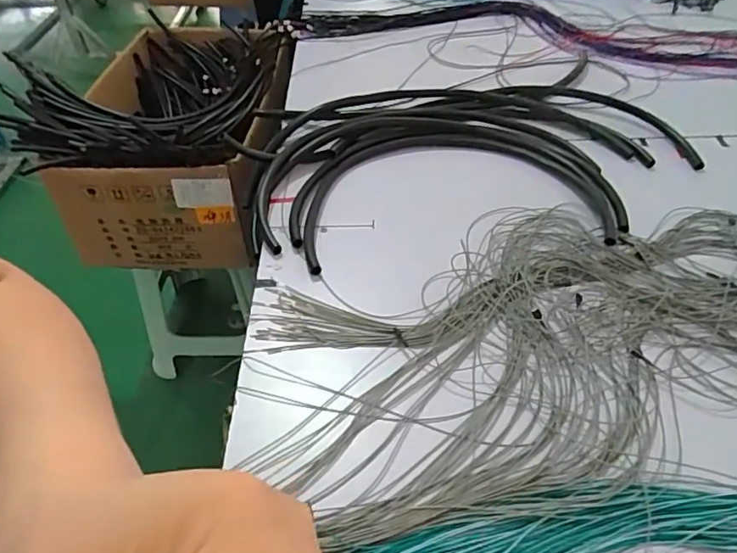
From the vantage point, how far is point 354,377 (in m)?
0.56

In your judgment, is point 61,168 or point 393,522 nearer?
point 393,522

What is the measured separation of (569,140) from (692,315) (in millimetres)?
333

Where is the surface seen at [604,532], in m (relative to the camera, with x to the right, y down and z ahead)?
(0.189, 0.205, 0.443)

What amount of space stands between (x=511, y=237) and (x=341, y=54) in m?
0.56

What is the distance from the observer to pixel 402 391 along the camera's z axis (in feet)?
1.79

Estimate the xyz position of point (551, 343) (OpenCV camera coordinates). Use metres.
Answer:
(0.188, 0.068, 0.567)

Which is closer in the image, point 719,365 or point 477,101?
point 719,365

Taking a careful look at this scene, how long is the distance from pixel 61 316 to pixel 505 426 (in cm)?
38.2

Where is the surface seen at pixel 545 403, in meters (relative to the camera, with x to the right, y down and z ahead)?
(0.168, 0.120, 0.526)

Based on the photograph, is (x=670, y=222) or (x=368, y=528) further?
(x=670, y=222)

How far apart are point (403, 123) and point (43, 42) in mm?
2267

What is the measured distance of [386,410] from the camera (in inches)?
21.01

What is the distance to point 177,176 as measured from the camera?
36.35 inches

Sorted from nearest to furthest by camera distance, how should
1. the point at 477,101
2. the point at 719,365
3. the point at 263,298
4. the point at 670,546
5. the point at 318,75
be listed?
the point at 670,546 → the point at 719,365 → the point at 263,298 → the point at 477,101 → the point at 318,75

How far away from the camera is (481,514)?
0.46 metres

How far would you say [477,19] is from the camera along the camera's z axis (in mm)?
1090

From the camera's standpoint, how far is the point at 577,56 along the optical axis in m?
0.96

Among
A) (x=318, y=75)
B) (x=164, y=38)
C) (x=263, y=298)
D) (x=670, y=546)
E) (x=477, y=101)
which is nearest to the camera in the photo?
(x=670, y=546)

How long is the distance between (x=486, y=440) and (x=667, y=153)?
0.52 meters

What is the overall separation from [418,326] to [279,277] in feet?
0.59

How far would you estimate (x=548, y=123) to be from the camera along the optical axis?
0.83 metres

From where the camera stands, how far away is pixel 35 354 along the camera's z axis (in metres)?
0.26
